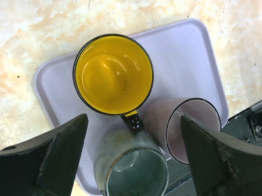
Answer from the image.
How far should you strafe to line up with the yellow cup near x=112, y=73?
Left: 3 centimeters

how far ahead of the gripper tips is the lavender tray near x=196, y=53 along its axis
18 centimeters

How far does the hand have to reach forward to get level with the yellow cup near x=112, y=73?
11 centimeters

